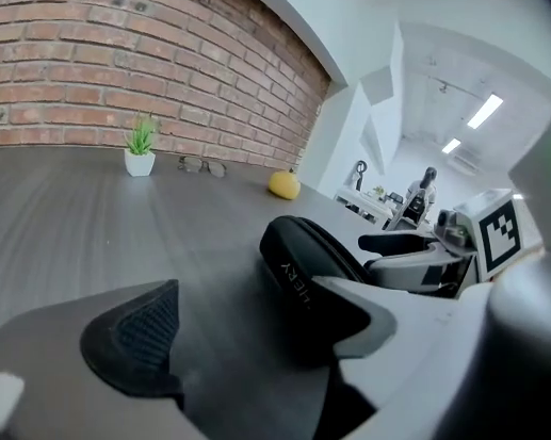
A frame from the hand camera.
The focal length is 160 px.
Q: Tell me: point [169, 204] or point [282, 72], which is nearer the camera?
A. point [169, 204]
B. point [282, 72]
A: A
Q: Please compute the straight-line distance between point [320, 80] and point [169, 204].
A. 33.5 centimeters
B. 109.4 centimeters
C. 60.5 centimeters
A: B
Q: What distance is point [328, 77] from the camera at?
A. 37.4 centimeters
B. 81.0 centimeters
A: B
